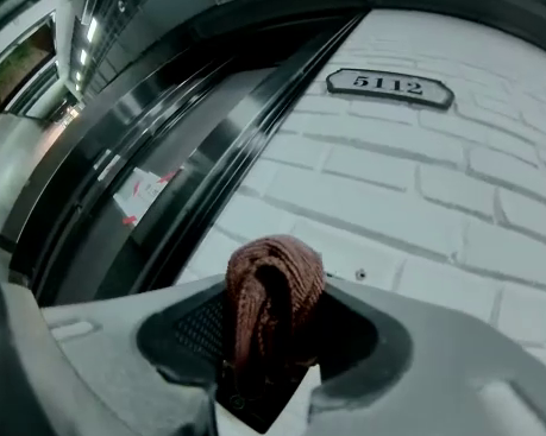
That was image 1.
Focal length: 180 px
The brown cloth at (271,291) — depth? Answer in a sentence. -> In this image, the depth of the brown cloth at (271,291) is roughly 8.5 cm.
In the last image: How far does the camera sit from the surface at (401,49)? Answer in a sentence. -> From the lens, the surface at (401,49) is about 32.9 cm away.
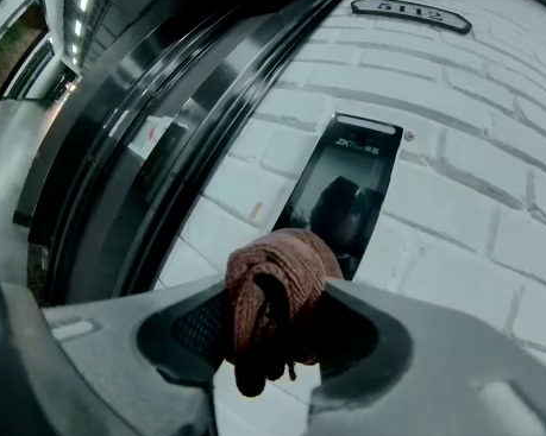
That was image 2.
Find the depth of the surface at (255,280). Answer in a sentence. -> Relative to the camera, the surface at (255,280) sits at a depth of 8.3 cm.
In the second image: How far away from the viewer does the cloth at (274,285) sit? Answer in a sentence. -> The cloth at (274,285) has a depth from the camera of 8.2 cm.
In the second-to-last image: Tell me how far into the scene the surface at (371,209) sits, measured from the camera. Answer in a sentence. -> Along the camera's viewing axis, the surface at (371,209) is 19.4 cm out.
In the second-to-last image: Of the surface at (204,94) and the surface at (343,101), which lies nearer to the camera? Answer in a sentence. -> Of the surface at (204,94) and the surface at (343,101), the camera is closer to the surface at (343,101).
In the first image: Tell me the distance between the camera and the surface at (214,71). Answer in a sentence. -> In camera coordinates, the surface at (214,71) has a depth of 93.4 cm.
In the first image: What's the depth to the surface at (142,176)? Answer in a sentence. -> The z-distance from the camera to the surface at (142,176) is 75.4 cm.
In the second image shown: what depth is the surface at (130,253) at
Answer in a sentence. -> Looking through the camera, the surface at (130,253) is about 18.9 cm away.
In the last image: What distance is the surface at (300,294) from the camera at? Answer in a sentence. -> The range from the camera to the surface at (300,294) is 8.5 cm.
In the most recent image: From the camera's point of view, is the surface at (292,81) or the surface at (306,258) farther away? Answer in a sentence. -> Comparing the surface at (306,258) with the surface at (292,81), the object at greater depth is the surface at (292,81).
